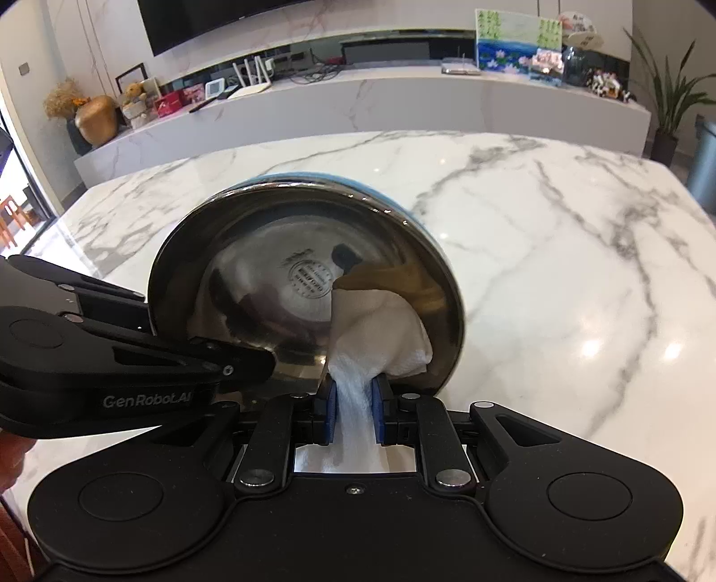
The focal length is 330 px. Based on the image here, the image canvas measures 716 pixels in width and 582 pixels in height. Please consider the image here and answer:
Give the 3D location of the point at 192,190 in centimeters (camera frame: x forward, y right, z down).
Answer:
(40.5, -22.5, -15.2)

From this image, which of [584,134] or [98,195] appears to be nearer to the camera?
[98,195]

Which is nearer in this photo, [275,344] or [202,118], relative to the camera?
[275,344]

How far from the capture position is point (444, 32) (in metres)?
1.097

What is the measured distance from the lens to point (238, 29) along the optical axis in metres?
1.174

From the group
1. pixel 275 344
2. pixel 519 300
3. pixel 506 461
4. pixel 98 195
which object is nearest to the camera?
pixel 506 461

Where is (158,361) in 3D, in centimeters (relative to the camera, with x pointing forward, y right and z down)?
(10.3, -7.0, 2.1)

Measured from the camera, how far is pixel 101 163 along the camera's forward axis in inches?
64.67

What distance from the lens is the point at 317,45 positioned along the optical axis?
4.077 feet

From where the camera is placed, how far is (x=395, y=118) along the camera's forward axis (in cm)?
122.7

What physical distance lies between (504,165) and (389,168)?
132 mm

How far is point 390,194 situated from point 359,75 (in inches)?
48.22

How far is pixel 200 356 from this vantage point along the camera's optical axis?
115mm

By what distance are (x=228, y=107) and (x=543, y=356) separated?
5.288 feet

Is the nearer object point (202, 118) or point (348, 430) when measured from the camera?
point (348, 430)

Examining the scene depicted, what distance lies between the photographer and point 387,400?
108 millimetres

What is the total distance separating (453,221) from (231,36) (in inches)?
67.60

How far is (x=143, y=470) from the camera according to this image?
0.051 m

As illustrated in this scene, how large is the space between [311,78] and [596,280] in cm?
148.9

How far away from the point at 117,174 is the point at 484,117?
2.182 m

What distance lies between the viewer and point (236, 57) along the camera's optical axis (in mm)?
1297

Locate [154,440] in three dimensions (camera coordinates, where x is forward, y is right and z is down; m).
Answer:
(0.064, -0.047, 0.033)

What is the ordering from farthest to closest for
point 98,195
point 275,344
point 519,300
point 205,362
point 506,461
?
point 98,195
point 519,300
point 275,344
point 205,362
point 506,461
